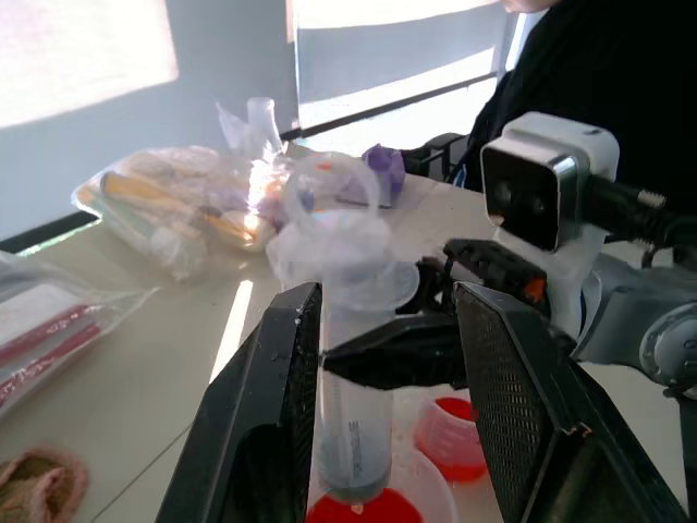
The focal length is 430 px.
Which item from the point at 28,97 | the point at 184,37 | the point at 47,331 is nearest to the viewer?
the point at 47,331

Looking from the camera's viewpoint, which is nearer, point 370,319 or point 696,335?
point 370,319

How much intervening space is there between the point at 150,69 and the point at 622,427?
93.7 cm

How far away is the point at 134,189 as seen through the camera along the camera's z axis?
600 millimetres

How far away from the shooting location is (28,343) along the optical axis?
0.40 meters

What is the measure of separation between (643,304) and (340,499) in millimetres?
181

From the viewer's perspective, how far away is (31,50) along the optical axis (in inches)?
25.66

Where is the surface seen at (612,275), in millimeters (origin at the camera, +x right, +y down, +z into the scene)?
(134, 6, 216)

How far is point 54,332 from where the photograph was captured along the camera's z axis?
0.41 m

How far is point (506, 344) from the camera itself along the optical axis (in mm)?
73

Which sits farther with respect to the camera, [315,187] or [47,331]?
[315,187]

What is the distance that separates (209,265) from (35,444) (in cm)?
25.7

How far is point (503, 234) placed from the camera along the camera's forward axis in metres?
0.20

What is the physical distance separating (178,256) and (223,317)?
0.309 feet

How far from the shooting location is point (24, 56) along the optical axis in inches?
25.45

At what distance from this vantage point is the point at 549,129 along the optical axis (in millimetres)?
172

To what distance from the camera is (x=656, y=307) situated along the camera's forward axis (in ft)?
0.73

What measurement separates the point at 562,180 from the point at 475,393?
0.10 metres

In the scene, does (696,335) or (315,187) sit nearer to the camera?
(696,335)

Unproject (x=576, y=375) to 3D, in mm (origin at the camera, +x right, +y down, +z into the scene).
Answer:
(35, 17, 66)

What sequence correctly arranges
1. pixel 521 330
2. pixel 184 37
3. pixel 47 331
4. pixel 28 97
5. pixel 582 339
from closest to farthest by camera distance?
pixel 521 330 → pixel 582 339 → pixel 47 331 → pixel 28 97 → pixel 184 37

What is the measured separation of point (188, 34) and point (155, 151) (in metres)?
0.34

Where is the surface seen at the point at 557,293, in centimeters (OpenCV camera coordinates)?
(9.3, 1.4, 18.9)
